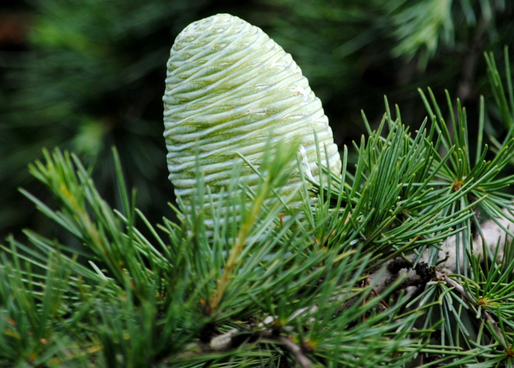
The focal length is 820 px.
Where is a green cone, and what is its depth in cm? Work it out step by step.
Pixel: (237, 106)
Edge pixels: (180, 34), (300, 199)
Apparent size = sqrt((300 - 180)^2 + (199 - 34)^2) = 204 px
Physical size ≈ 6.8 cm
Distance from the camera = focal length * physical size / apparent size = 820 * 6.8 / 204 = 27.3 cm
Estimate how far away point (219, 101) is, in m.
0.271
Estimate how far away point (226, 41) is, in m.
0.276
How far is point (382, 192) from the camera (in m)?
0.251
